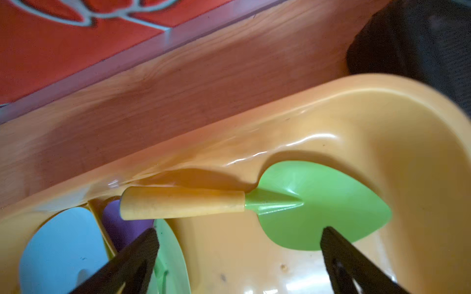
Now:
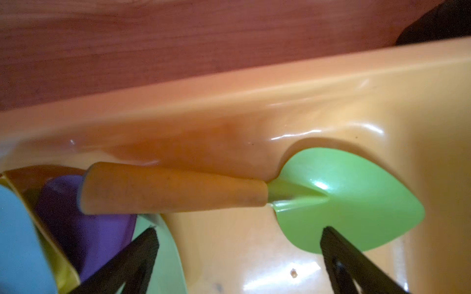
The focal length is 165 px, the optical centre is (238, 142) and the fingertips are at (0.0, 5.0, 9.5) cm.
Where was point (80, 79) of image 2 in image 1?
[119, 135]
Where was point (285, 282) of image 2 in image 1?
[277, 275]
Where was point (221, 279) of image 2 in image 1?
[224, 271]
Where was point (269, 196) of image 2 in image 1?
[251, 203]
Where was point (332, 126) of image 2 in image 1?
[298, 139]
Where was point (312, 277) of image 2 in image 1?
[299, 270]
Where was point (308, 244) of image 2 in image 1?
[289, 242]
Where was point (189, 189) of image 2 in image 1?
[183, 202]
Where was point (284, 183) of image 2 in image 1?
[263, 191]
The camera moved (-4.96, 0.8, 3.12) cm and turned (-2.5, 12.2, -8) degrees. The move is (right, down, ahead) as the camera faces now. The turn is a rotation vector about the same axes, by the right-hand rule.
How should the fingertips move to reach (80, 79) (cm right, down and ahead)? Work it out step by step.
Match in image 1: (119, 135)
Lens distortion: small, but non-square pixels can throw off triangulation
Depth by eye ≈ 11.9 cm
Right of the camera ≈ -11.4 cm
Down from the camera ≈ -4.3 cm
Offset = (right, down, depth) - fingertips = (-11.4, -4.3, 11.9) - (0.0, 5.0, 9.5) = (-11.4, -9.3, 2.4) cm
Would closing now pinch that exact spot? no
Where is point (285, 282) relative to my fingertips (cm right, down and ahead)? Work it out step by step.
Match in image 1: (277, 275)
Lens distortion: small
Corrected for the turn = (277, 275) rotated by (2.5, -12.2, 8) degrees = (223, 263)
Parallax in x = 223 - 285 = -62 px
Pixels from centre = 223 - 238 = -15 px
Depth = (focal length × move right - pixels from centre × move ahead) / parallax = (165 × (-4.96) - (-15) × 3.12) / (-62) = (-818.4 - (-46.8)) / (-62) = -771.6 / (-62) = 12.4 cm
Right of the camera ≈ 3.6 cm
Down from the camera ≈ 9.9 cm
Offset = (right, down, depth) - fingertips = (3.6, 9.9, 12.4) - (0.0, 5.0, 9.5) = (3.6, 4.9, 2.9) cm
Would closing now pinch that exact spot? no
